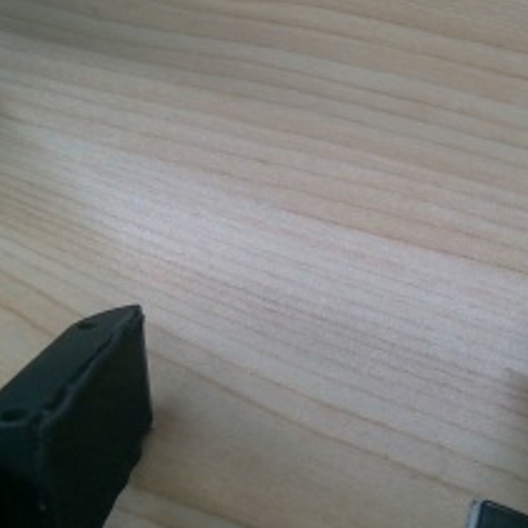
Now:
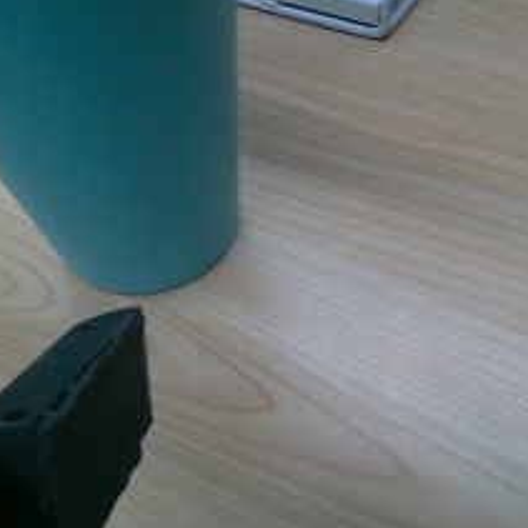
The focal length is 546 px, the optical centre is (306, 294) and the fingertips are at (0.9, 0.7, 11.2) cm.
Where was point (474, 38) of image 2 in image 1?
out of view
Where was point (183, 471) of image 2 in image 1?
out of view
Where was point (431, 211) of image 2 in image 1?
[234, 84]
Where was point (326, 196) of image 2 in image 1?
[103, 75]
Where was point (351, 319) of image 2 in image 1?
[107, 221]
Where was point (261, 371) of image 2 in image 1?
out of view
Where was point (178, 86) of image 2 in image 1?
out of view
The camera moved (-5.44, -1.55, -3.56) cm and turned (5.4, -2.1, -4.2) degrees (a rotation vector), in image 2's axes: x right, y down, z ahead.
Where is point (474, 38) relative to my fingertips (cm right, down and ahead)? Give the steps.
In image 1: out of view, so can't triangulate
Estimated depth ≈ 25.5 cm
Right of the camera ≈ 7.9 cm
Down from the camera ≈ -12.1 cm
Offset = (right, down, depth) - fingertips = (7.9, -12.1, 25.5) - (0.9, 0.7, 11.2) = (7.0, -12.8, 14.3) cm
Is that point where the fingertips would close? no
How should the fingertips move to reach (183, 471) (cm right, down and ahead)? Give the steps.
In image 1: out of view, so can't triangulate
Estimated depth ≈ 13.9 cm
Right of the camera = (x - centre x) · depth / focal length = (183 - 306) · 13.9 / 546 = -3.1 cm
Down from the camera = (y - centre y) · depth / focal length = (471 - 294) · 13.9 / 546 = 4.5 cm
Offset = (right, down, depth) - fingertips = (-3.1, 4.5, 13.9) - (0.9, 0.7, 11.2) = (-4.0, 3.8, 2.7) cm
Is that point where the fingertips would close? no
